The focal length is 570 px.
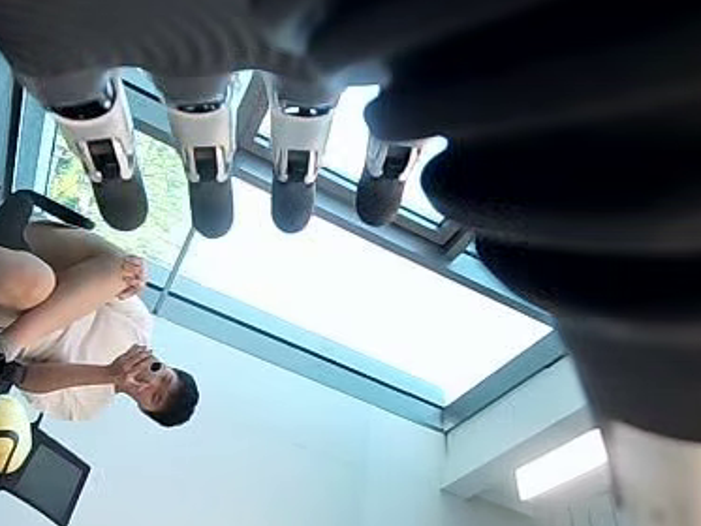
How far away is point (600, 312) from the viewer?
7.4 cm

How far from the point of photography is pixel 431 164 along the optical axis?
0.08 m

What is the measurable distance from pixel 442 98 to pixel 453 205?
0.056ft

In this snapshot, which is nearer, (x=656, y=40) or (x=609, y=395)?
(x=656, y=40)

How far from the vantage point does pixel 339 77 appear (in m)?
0.08

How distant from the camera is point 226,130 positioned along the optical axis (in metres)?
0.14

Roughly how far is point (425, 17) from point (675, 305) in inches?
1.72

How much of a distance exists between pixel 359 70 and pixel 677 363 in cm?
5.4

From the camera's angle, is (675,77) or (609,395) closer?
(675,77)

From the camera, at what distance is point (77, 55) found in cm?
8.3

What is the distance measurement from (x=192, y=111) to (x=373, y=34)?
0.234ft

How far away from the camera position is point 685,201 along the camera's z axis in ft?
0.21

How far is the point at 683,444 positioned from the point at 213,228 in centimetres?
14.4

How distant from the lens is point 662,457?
0.282 ft

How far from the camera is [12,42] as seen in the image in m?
0.08

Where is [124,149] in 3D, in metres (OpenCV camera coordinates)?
(-0.053, -0.027, 0.129)

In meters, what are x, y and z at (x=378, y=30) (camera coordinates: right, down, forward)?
(0.003, -0.027, 0.065)

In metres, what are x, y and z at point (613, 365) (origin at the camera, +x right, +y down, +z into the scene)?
(0.036, 0.014, 0.083)

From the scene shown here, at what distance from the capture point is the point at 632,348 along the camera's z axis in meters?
0.08
